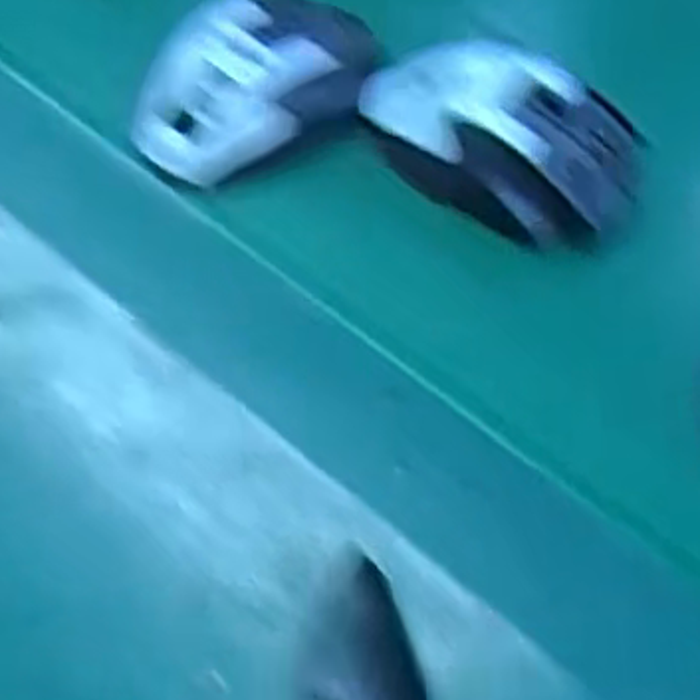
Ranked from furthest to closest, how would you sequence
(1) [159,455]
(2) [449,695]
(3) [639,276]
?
(3) [639,276]
(1) [159,455]
(2) [449,695]

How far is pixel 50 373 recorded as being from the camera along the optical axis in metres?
0.426

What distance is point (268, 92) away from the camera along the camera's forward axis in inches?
18.91

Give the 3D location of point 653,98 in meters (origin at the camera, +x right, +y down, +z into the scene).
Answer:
(0.197, -0.163, 0.739)

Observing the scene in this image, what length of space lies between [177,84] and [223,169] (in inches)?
1.65

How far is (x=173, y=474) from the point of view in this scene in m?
0.401

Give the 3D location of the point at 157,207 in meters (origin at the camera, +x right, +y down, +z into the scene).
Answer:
(-0.076, -0.057, 0.473)

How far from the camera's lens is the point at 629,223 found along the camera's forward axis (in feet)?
1.535

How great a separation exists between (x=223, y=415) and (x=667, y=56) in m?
0.439

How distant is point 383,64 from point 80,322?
0.177m

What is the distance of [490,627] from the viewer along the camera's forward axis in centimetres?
37.9

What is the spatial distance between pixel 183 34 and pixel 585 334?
214mm

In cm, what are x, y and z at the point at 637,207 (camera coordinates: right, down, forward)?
(11.8, -5.8, 47.0)

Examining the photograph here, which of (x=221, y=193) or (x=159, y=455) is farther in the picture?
(x=221, y=193)

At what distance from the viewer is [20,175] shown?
1.581 ft

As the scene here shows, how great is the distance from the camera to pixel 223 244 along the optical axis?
46.5 cm

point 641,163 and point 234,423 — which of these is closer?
point 234,423

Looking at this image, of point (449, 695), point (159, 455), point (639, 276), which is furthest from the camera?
point (639, 276)

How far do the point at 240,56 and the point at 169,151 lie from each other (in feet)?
0.163

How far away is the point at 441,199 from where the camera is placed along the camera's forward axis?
477 mm

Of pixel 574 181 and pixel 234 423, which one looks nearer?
pixel 234 423

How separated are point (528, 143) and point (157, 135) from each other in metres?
0.152

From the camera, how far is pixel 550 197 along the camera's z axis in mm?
465
